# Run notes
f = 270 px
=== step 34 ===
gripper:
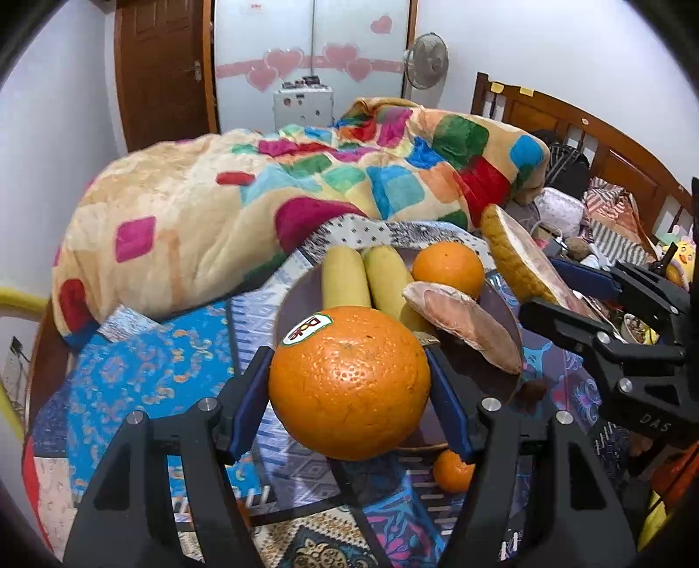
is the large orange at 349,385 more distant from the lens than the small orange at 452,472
no
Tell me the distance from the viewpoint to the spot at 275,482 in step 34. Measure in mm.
128 mm or so.
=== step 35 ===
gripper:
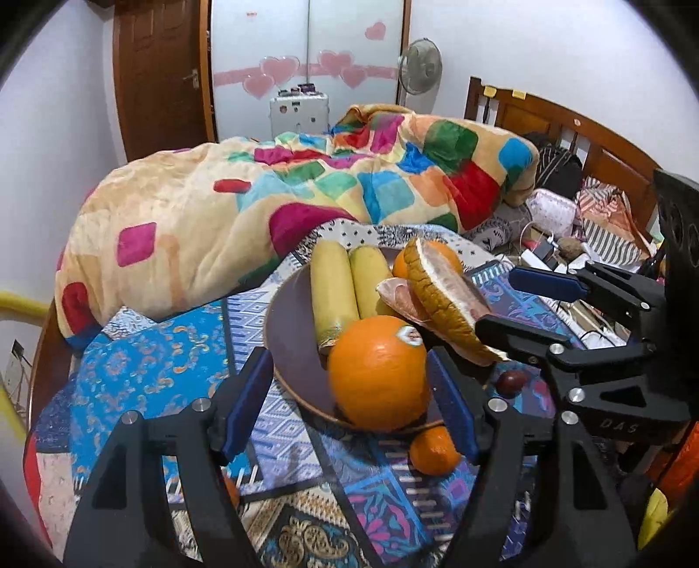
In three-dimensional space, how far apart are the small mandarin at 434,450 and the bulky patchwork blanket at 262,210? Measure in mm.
I get 391 mm.
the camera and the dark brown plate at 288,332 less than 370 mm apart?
yes
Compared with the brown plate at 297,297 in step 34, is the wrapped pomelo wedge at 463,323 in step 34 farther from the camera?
no
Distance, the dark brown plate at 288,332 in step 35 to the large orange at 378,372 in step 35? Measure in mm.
The distance is about 113 mm.
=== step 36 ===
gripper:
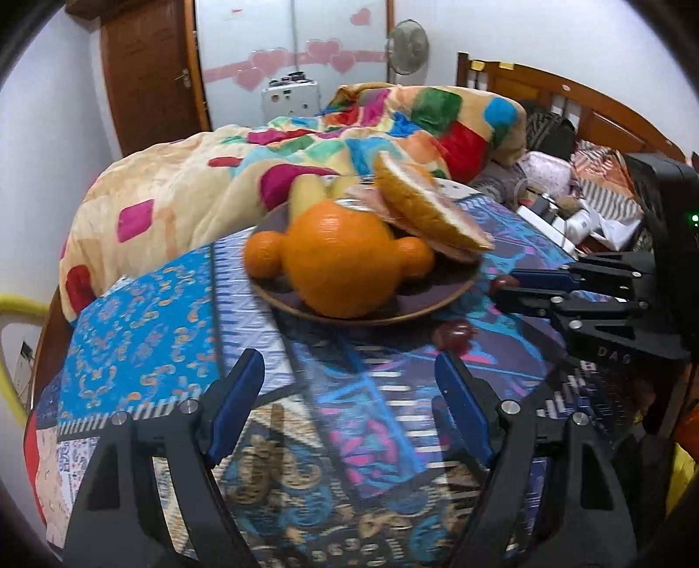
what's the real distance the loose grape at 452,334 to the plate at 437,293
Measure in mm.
About 31 mm.
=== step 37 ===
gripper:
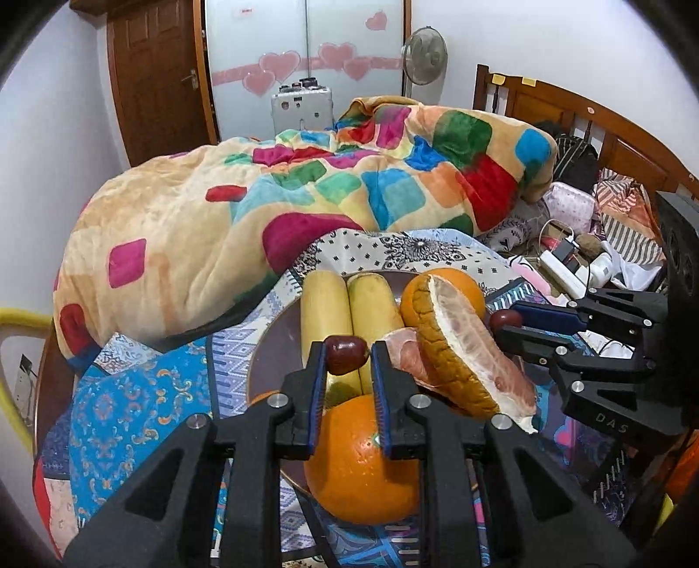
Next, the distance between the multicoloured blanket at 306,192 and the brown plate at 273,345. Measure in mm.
About 352 mm, straight-line.
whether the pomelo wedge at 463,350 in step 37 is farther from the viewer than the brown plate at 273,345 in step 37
no
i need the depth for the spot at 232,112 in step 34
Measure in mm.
Approximately 1463 mm.
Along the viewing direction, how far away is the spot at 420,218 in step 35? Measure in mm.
About 516 mm.
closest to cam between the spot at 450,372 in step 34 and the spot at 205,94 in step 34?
The nearer one is the spot at 450,372 in step 34.
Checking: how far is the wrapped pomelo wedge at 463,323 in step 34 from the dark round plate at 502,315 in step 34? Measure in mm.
68 mm or so.
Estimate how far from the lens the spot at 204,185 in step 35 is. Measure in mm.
Roughly 491 mm from the viewpoint.
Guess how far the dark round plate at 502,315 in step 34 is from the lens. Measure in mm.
It's about 205 mm away.
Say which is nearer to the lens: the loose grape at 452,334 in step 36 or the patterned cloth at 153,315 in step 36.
The loose grape.
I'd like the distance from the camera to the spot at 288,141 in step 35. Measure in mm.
Roughly 875 mm from the viewpoint.
